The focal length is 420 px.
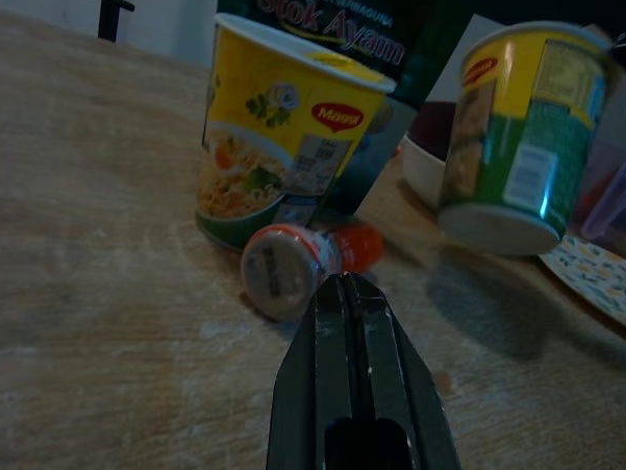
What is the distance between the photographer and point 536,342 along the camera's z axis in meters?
0.257

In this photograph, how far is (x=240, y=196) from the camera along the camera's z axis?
206 millimetres

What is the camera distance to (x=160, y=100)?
381mm

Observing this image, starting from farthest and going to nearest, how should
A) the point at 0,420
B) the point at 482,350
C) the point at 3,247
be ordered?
the point at 482,350 > the point at 3,247 > the point at 0,420

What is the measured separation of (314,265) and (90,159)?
163mm

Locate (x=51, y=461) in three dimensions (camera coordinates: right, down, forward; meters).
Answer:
(-0.069, 0.060, 0.110)

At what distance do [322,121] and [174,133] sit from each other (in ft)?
0.600

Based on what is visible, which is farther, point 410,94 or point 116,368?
point 410,94

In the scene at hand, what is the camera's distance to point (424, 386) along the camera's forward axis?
2.83 inches

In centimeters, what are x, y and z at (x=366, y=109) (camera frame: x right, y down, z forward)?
(2.5, -5.7, 19.4)

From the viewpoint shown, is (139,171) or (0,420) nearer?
(0,420)

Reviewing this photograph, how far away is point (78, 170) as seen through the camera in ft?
0.771

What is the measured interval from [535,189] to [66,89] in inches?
13.19

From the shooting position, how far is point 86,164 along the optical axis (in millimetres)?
244

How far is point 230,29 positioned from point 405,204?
0.243 meters

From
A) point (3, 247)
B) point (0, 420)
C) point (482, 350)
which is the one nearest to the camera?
point (0, 420)

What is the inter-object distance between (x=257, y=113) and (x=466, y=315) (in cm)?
17.1

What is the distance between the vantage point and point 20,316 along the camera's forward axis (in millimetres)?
144

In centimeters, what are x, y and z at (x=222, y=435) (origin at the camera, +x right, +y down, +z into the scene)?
(-2.9, 6.4, 13.3)

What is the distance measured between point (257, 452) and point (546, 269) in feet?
1.094

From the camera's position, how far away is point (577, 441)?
0.623 feet

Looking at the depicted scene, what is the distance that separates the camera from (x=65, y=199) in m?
0.208

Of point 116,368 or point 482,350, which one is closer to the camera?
point 116,368
